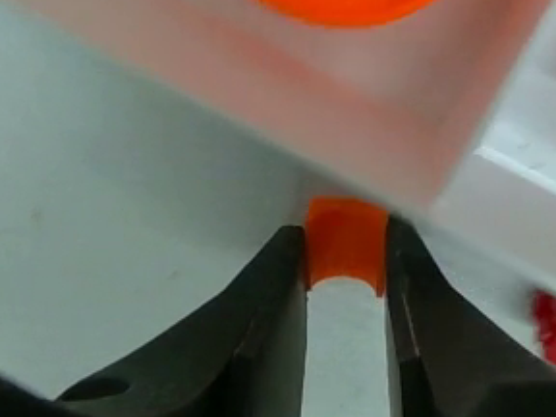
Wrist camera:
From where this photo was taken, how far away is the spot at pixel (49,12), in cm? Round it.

~14 centimetres

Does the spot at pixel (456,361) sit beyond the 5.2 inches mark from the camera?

nope

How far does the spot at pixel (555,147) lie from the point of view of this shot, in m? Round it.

~0.13 metres

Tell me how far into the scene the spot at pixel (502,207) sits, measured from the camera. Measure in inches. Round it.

~5 inches

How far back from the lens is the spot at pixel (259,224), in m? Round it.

~0.16 metres

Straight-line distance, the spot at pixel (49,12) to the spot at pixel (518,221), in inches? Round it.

~4 inches

